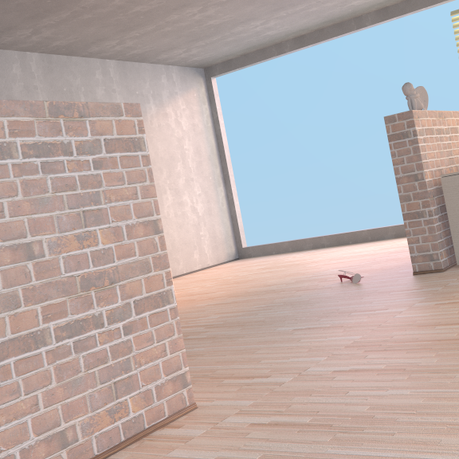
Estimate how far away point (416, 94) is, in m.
4.803
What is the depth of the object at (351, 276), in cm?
497.5
